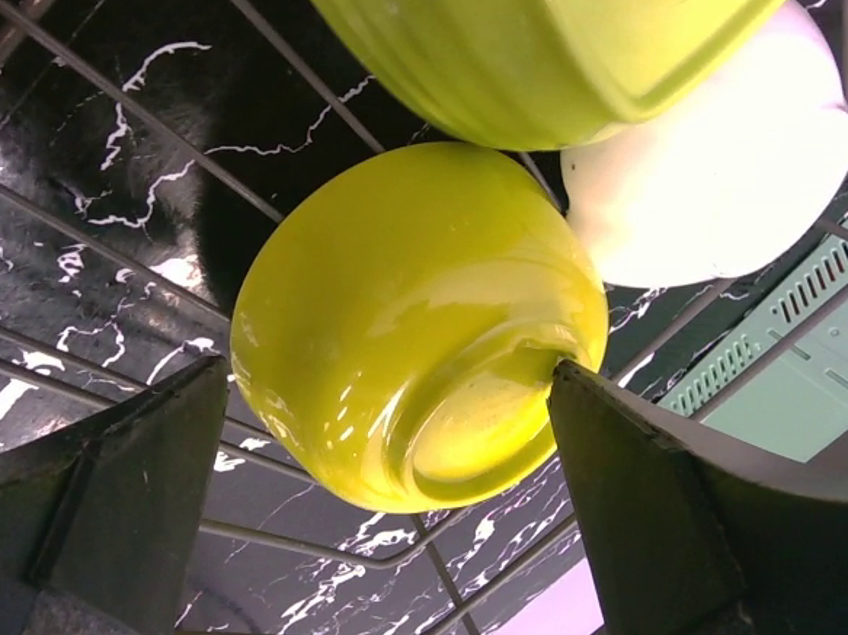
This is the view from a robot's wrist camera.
The forward offset of the dish rack @ <22, 16> from the gripper's fingertips along the approach axis is 1.5 in.
The sideways correction needed to align the end effector with the dish rack @ <22, 16> is 2.9 in left.
The Euclidean distance from the gripper fingertips to the yellow bowl @ <409, 313> is 1.2 in.
